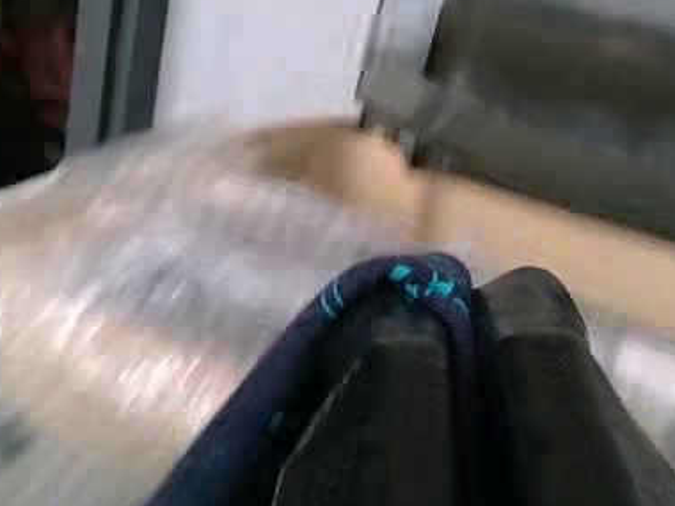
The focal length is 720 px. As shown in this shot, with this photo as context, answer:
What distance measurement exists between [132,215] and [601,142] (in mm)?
337

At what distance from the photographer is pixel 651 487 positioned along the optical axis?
5.9 centimetres

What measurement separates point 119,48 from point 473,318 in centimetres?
83.0

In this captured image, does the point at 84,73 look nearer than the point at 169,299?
No

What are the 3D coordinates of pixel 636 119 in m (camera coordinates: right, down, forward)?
(0.208, -0.092, 0.483)

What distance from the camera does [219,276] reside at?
280mm

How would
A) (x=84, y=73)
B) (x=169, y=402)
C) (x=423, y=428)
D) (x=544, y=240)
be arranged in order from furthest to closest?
1. (x=84, y=73)
2. (x=544, y=240)
3. (x=169, y=402)
4. (x=423, y=428)

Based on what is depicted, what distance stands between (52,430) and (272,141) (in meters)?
0.251

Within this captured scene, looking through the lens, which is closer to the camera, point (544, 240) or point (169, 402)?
point (169, 402)

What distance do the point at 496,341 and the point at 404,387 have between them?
0.049 feet

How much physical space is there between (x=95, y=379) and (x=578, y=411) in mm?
239

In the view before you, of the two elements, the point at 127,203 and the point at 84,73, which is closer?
the point at 127,203

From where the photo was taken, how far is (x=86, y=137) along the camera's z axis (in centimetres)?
86.7

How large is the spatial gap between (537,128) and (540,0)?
0.089 m

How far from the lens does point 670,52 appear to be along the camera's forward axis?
1.534 ft

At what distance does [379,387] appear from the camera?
6.6 centimetres

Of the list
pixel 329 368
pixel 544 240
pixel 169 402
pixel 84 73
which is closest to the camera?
pixel 329 368

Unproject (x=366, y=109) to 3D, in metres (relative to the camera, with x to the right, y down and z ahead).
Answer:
(0.023, -0.108, 0.541)

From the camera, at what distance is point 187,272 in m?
0.282

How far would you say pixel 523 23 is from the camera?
1.660 ft

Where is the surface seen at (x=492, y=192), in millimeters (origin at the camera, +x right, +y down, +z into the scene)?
(112, -43, 510)

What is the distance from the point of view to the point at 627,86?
1.583 ft

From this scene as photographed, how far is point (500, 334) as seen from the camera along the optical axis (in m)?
0.077
